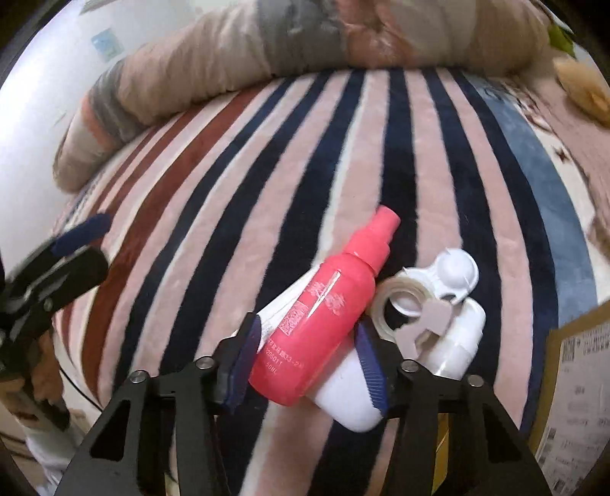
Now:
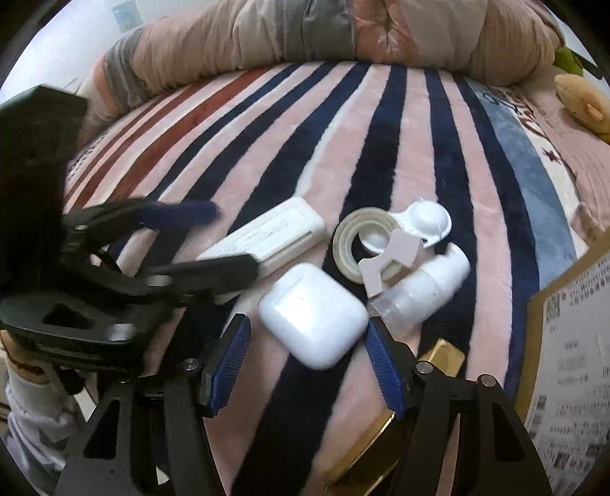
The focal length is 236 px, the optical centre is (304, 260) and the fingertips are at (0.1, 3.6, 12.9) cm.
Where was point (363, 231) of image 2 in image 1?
[394, 296]
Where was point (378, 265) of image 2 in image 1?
[412, 335]
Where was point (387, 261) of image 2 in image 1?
[420, 331]
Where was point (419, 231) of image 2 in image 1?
[447, 286]
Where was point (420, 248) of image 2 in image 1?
[452, 315]
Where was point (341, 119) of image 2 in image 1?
[351, 150]
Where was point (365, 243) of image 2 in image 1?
[398, 310]
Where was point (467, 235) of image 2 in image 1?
[492, 277]
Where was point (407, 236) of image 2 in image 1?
[439, 307]
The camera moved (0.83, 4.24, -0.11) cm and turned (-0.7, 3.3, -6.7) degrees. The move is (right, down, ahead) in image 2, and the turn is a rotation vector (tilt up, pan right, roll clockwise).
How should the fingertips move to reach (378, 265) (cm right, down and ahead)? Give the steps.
Same point in image 1: (412, 335)
Lens distortion: too large to triangulate
Estimated depth: about 11.5 cm
Right of the camera = (x - centre x) * depth / focal length = (378 - 304) * 11.5 / 236 = 3.6 cm
Down from the camera = (y - centre y) * depth / focal length = (265 - 260) * 11.5 / 236 = 0.2 cm
From the fingertips = (right, down, depth) - fingertips = (3.6, 0.2, 11.5) - (0.1, 3.6, 12.9) = (3.5, -3.4, -1.4) cm
If I closed now, would that point be between the fingertips? no
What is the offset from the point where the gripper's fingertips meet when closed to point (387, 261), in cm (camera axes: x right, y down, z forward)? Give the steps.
Same point in image 1: (420, 331)
Lens distortion: too large to triangulate
Estimated depth: about 11.4 cm
Right of the camera: about 4.2 cm
Down from the camera: about 0.0 cm
From the fingertips = (right, down, depth) - fingertips = (4.2, 0.0, 11.4) - (0.1, 3.6, 12.9) = (4.1, -3.6, -1.5) cm
If I closed now, would that point be between the fingertips? no
